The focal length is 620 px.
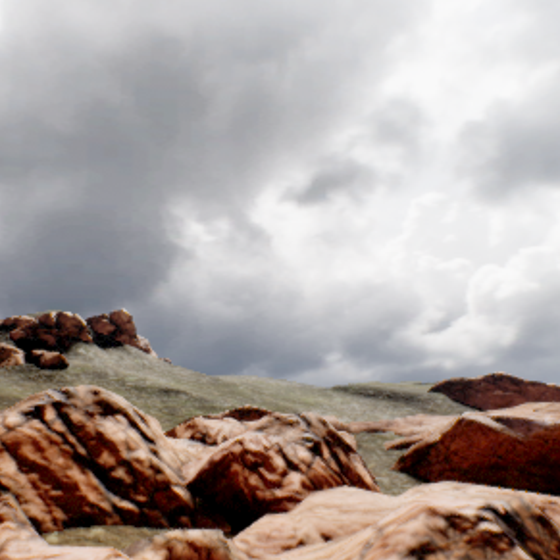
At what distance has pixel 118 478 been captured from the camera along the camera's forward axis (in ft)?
113

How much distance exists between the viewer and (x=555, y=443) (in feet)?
161

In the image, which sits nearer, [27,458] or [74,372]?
[27,458]

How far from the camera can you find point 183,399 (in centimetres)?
7410

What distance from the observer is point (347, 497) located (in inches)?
1402

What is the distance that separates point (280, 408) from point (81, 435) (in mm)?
42772

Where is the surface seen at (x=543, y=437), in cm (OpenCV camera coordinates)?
(2026, 1243, 4943)

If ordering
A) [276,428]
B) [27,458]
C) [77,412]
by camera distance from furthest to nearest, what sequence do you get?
1. [276,428]
2. [77,412]
3. [27,458]

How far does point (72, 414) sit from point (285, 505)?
1380 centimetres

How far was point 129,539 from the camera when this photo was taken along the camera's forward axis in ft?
100

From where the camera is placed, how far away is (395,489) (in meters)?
48.5

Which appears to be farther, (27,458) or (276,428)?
(276,428)

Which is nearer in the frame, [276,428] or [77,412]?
[77,412]

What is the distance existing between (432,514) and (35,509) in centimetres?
2078

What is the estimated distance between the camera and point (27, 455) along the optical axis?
33.2 m

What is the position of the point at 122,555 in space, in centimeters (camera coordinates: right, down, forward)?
(-602, 1044, 2294)

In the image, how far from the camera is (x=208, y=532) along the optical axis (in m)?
27.7

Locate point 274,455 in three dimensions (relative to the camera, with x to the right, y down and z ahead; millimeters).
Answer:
(-529, 11327, 39514)

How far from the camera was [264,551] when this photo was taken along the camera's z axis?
99.7ft

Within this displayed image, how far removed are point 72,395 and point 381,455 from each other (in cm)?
3129

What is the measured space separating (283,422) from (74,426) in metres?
15.0

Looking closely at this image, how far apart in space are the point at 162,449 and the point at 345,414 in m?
41.3

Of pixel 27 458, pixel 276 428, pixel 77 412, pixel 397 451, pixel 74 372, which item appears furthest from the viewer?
pixel 74 372
